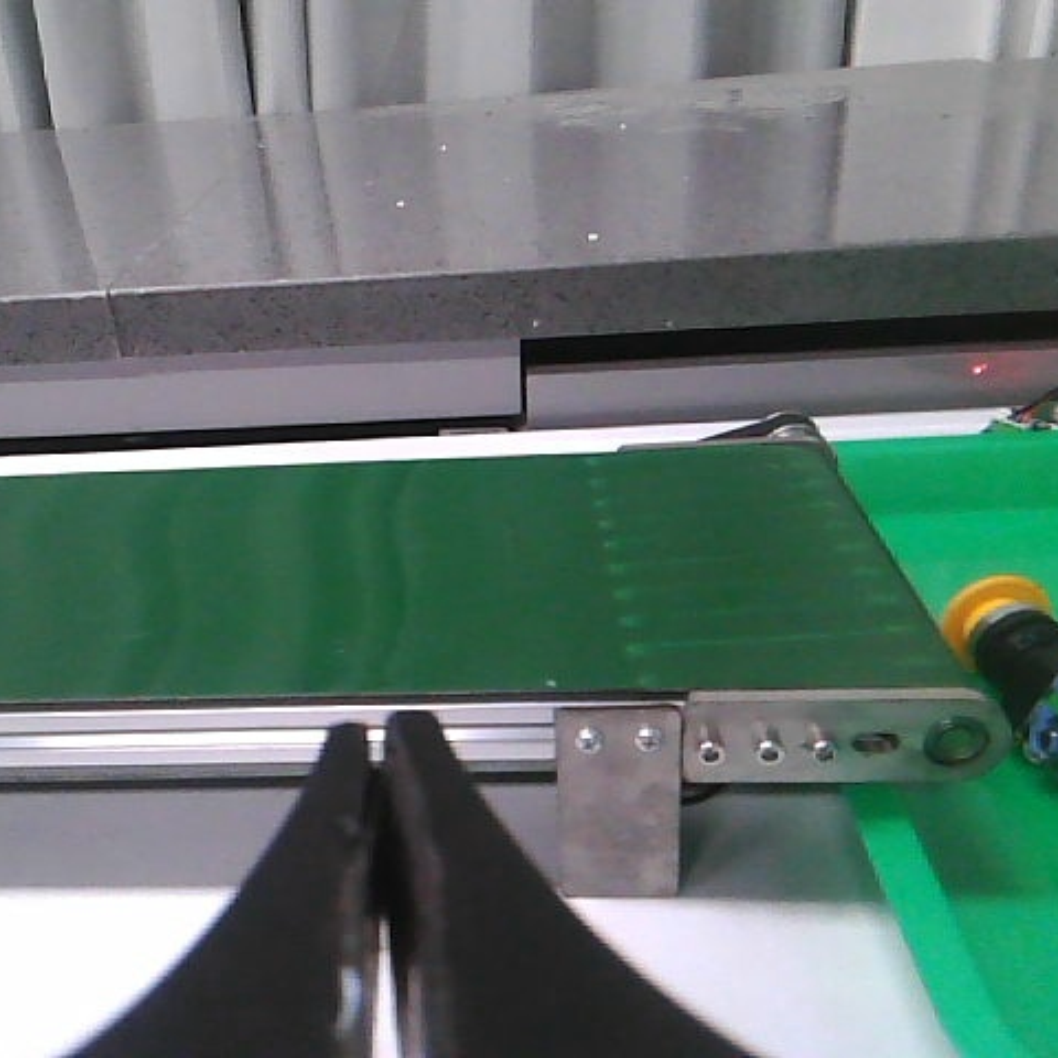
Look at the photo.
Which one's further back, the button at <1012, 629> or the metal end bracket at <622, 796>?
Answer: The button.
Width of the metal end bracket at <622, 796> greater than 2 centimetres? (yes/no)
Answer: Yes.
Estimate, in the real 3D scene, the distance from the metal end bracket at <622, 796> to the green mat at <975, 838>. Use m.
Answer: About 0.108 metres.
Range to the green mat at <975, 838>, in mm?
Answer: About 314 millimetres.
